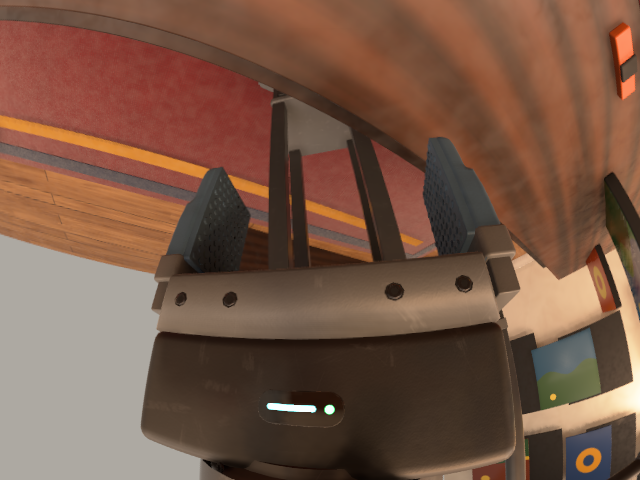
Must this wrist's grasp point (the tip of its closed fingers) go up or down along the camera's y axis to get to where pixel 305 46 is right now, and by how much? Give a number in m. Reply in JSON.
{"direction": "up", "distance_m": 0.084}

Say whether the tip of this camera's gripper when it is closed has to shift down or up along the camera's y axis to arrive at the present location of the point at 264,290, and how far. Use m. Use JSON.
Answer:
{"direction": "down", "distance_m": 0.043}

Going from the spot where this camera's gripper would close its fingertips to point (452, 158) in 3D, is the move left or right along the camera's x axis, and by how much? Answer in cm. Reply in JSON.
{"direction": "right", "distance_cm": 4.8}

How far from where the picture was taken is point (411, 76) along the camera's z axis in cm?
15.1

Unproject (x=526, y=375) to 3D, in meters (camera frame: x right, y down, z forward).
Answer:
(2.513, 1.649, 2.320)

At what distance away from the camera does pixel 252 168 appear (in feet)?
4.031

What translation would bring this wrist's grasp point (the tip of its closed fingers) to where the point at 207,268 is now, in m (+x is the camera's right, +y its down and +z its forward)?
(-0.049, 0.041, -0.026)

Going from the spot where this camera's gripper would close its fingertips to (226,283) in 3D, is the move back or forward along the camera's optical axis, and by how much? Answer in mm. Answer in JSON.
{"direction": "back", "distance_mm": 55}

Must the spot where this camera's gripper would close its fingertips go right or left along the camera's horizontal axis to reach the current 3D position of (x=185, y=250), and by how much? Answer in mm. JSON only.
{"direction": "left", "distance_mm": 55}

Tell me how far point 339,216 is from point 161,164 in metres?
1.051

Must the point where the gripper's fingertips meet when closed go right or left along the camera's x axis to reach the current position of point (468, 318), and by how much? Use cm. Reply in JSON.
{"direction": "right", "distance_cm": 3.1}

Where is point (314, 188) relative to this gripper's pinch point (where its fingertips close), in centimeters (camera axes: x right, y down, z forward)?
(-3.3, -24.2, 128.2)

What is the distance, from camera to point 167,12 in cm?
9.4

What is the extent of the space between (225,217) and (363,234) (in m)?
1.809

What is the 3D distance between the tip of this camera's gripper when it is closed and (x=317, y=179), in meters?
1.253

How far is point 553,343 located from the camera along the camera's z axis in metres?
2.150

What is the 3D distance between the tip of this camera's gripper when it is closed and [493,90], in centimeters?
15.8

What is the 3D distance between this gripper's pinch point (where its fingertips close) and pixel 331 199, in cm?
139.5

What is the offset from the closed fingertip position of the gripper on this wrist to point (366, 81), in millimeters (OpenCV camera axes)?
(27, -75, 27)

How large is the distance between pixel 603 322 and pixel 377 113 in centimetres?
357.4
